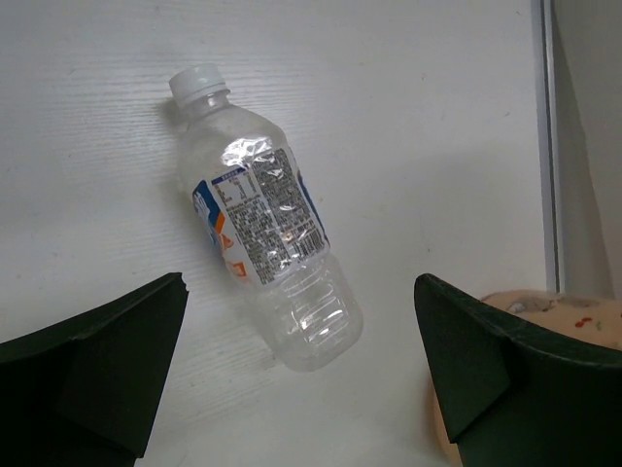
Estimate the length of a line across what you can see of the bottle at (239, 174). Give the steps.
Actual size ≈ 19.5 cm
Opposite edges: (193, 68), (322, 366)
Size in pixels = √((322 - 193)² + (366 - 68)²) = 325 px
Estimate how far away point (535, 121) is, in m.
0.412
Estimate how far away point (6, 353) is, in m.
0.075
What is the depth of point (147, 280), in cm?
24.8
